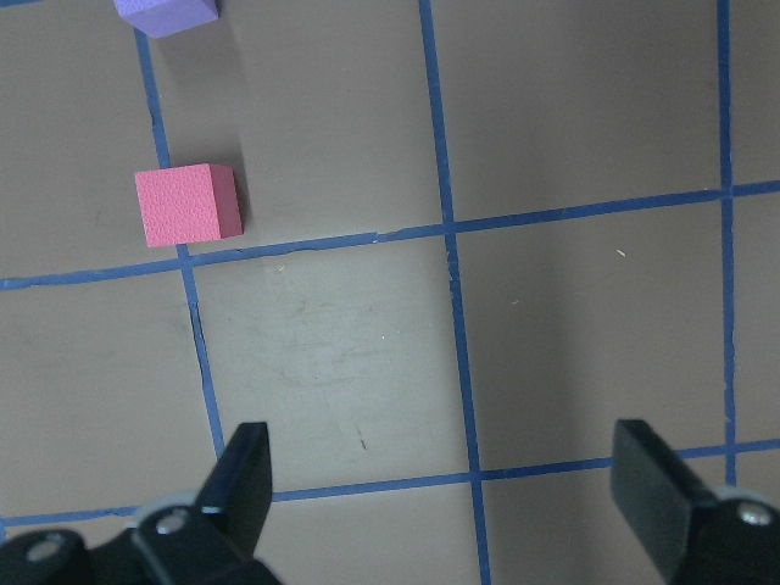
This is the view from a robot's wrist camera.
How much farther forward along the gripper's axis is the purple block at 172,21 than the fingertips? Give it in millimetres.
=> 335
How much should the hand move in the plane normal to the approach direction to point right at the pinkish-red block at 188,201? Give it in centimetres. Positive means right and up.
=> -18.3, 4.8
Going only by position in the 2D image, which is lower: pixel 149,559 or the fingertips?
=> pixel 149,559
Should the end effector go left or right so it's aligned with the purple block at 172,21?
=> left
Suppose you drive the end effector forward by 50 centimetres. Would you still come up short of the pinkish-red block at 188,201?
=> nope
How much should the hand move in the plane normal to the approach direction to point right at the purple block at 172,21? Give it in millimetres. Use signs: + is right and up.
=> -200, 188
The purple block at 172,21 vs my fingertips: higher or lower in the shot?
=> higher
